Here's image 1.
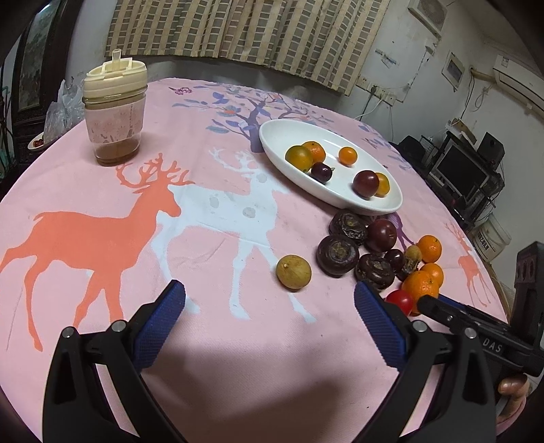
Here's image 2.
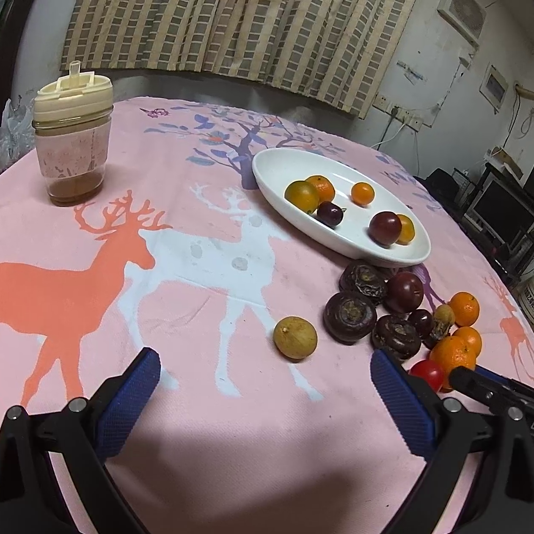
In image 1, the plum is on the right.
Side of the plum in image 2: right.
